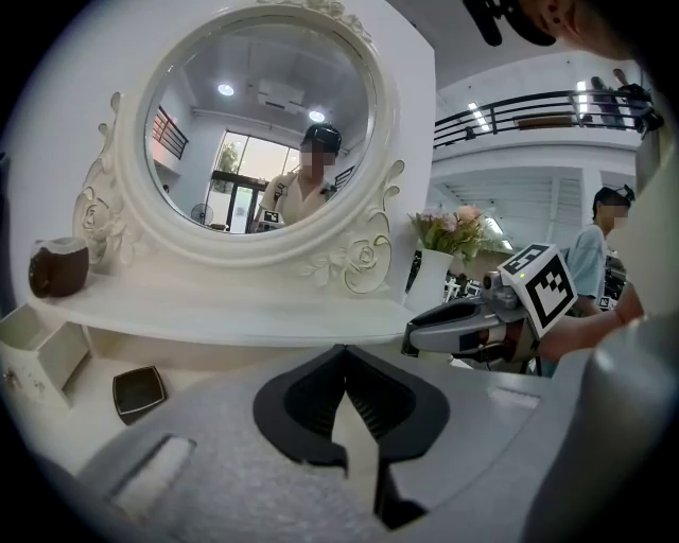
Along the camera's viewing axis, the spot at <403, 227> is 16 inches out.
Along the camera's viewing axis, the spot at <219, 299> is 8 inches out.
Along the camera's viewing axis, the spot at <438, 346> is 6 inches out.
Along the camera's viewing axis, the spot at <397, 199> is 15 inches out.
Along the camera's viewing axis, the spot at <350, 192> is 11 inches out.
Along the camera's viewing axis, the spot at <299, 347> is 7 inches out.
